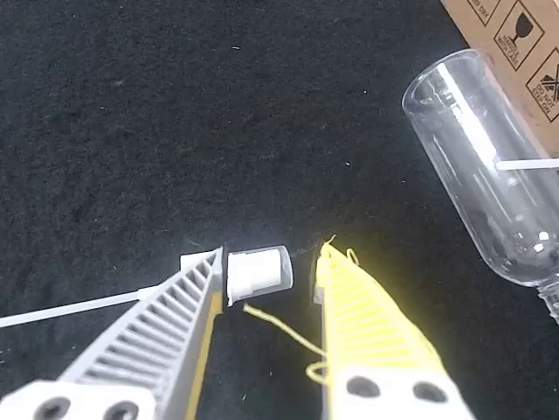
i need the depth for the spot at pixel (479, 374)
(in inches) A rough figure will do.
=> 6 in, roughly.
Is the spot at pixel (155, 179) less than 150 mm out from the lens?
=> No
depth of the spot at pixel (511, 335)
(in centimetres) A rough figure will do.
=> 16 cm.
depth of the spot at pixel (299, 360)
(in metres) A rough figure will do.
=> It's 0.16 m away.
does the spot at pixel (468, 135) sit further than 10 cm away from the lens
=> Yes
